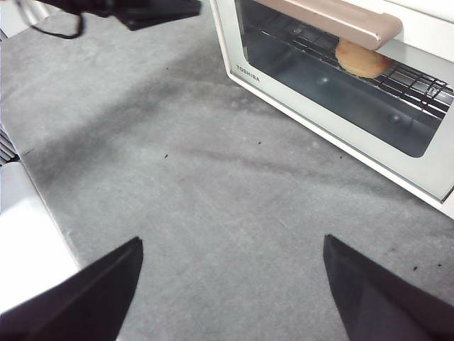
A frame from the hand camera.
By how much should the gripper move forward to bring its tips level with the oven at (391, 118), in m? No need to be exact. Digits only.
0.20
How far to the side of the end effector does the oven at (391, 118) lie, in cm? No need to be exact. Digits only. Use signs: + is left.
-15
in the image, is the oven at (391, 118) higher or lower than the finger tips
higher
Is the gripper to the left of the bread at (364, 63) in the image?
yes
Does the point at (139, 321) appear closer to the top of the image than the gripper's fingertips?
no
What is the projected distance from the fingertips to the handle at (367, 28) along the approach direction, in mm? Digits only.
118
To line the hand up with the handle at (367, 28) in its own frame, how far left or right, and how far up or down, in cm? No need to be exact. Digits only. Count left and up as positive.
-9, 8
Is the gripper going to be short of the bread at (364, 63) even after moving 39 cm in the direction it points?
no
